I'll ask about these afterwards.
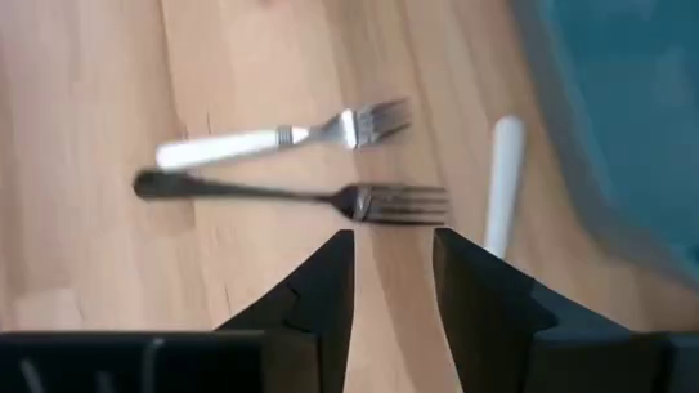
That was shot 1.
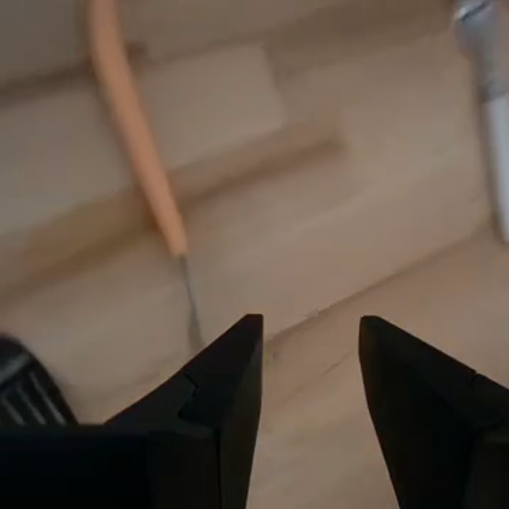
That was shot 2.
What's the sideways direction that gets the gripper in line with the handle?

Right.

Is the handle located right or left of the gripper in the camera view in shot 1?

Left.

